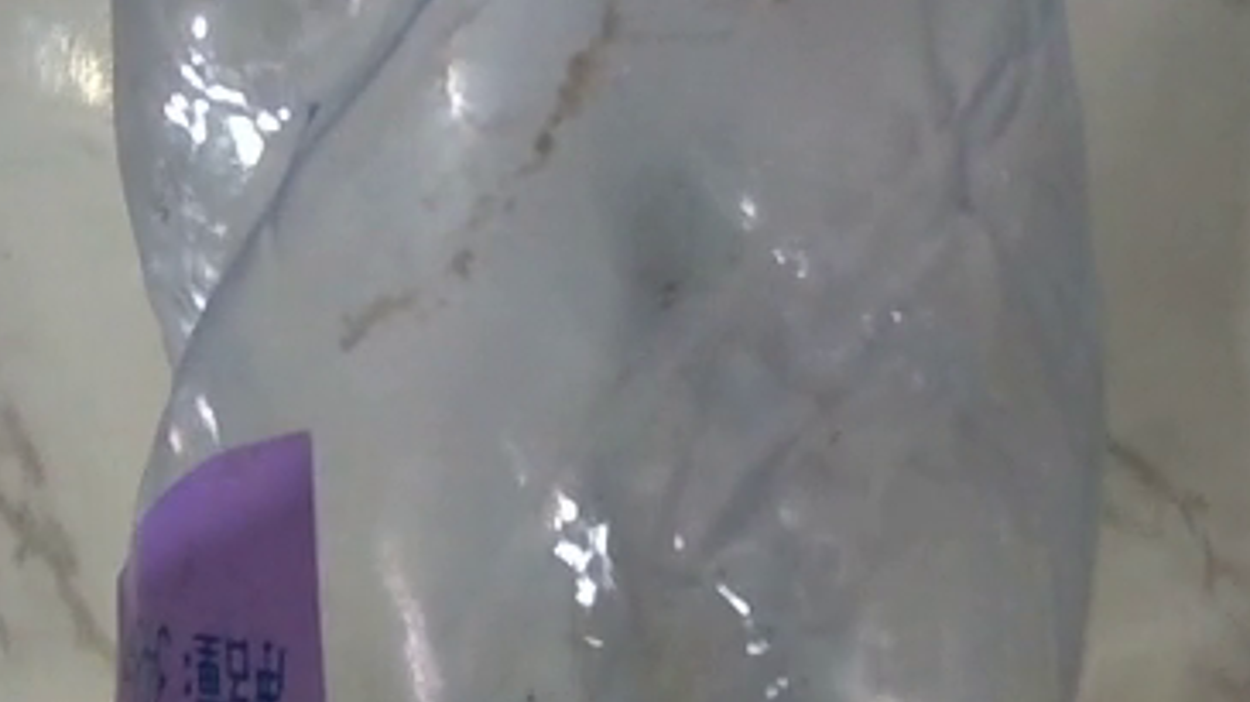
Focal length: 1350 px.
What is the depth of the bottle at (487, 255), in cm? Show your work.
Actual span ≈ 7.6 cm
Opposite edges: (143, 255), (1092, 257)
Span in the image = sqrt((1092 - 143)^2 + (257 - 255)^2) = 949 px
Depth = focal length * actual span / span in the image = 1350 * 7.6 / 949 = 10.8 cm
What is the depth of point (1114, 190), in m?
0.104
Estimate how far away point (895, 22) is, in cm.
10.4
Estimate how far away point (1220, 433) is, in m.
0.103
